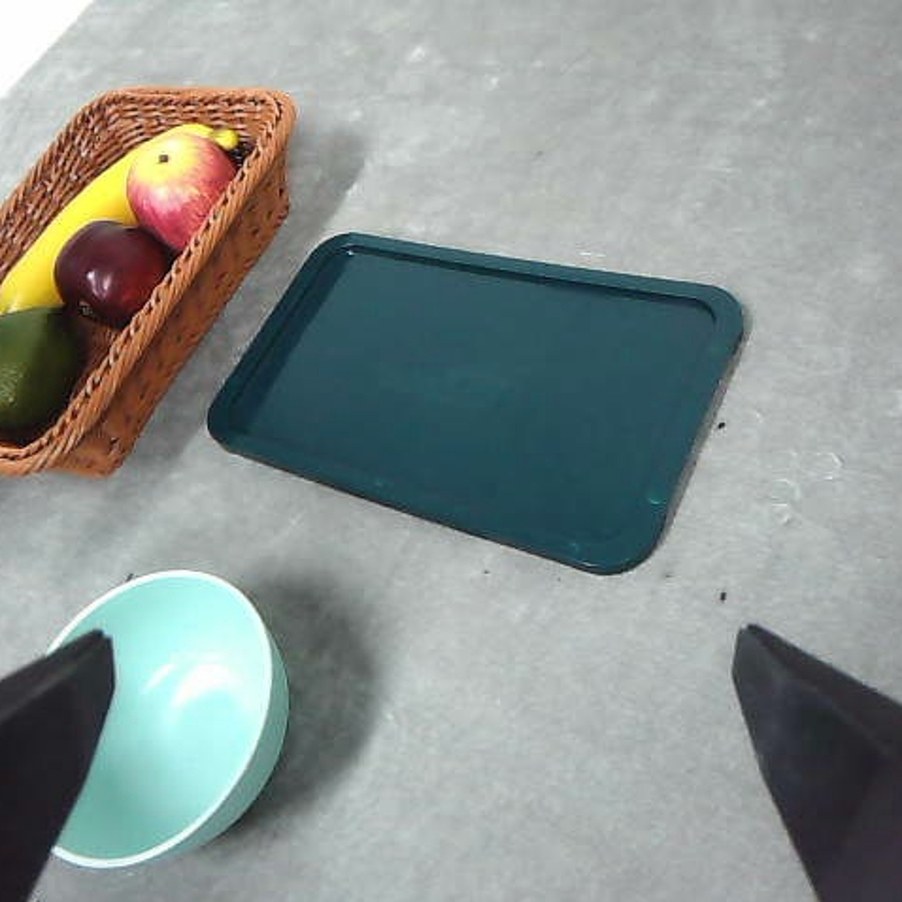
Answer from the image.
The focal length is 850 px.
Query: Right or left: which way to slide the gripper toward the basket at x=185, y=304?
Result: left
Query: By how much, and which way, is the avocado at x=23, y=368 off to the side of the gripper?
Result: left by 9.0 inches
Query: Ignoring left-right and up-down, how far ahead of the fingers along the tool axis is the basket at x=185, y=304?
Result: around 15.8 inches
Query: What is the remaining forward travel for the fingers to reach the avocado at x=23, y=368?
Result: around 14.6 inches
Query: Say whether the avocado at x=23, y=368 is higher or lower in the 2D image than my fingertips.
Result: higher
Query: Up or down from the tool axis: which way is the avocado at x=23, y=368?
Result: down
